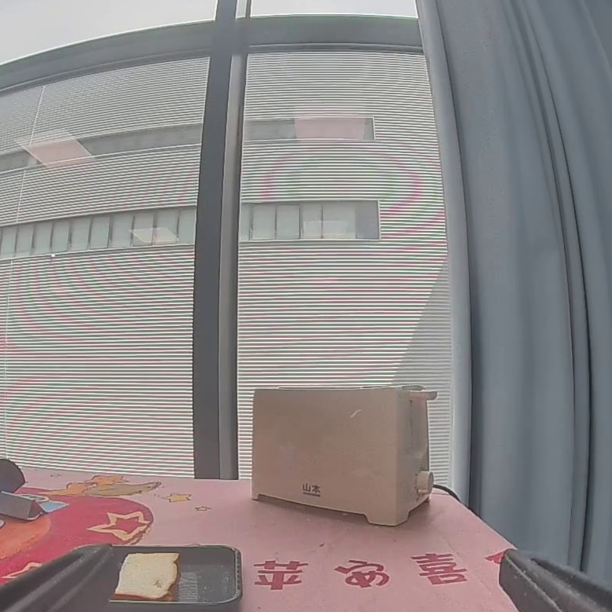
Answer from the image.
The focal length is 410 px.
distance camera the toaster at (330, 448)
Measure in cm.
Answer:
The estimated depth of the toaster at (330, 448) from the camera is 49.8 cm.
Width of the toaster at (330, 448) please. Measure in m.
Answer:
The estimated width of the toaster at (330, 448) is 0.149 m.
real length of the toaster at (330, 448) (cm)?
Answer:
The estimate for the length of the toaster at (330, 448) is 23.8 cm.
